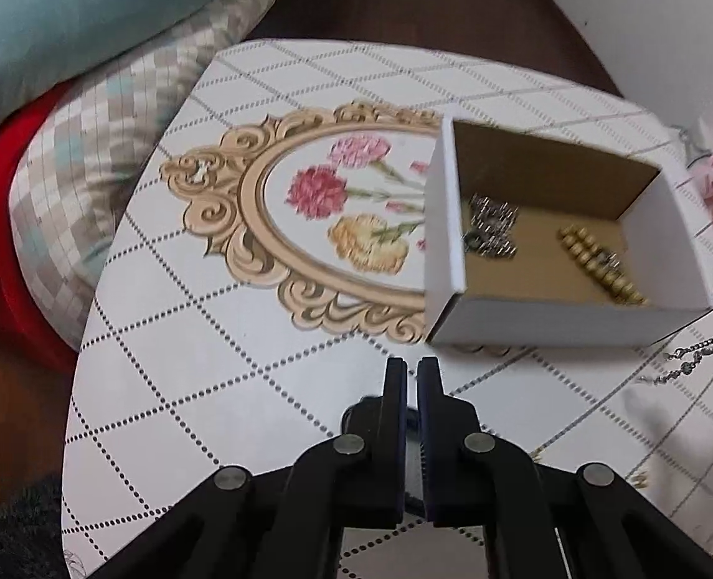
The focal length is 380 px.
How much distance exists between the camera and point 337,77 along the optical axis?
0.33 metres

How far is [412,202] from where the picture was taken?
0.27m

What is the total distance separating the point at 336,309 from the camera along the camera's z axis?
0.23 metres

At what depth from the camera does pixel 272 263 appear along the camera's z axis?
245 millimetres

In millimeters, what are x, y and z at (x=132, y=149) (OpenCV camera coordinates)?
(-226, -131, 312)

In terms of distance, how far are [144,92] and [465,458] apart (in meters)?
0.42

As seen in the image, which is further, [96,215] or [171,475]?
[96,215]

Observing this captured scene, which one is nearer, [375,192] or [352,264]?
[352,264]

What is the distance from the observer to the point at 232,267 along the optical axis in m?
0.24

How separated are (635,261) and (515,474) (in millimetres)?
271

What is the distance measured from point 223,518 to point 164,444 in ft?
0.56

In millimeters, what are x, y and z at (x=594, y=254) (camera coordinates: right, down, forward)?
(178, -25, 247)

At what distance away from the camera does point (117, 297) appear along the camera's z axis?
0.749 ft

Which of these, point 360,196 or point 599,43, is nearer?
point 360,196

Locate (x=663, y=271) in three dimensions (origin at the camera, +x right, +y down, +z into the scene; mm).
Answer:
(220, -10, 211)

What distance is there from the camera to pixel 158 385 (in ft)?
0.68

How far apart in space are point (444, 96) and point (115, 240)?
31.6cm

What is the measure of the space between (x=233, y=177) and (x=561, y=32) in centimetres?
186.2

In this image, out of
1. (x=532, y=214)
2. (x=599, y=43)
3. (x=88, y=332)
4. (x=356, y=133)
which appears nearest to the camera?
(x=88, y=332)

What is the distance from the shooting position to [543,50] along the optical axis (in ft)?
3.96

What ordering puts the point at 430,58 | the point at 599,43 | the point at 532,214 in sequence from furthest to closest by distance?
the point at 599,43 → the point at 430,58 → the point at 532,214

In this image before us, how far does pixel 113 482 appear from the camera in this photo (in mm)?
178

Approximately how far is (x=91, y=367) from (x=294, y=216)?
178 millimetres
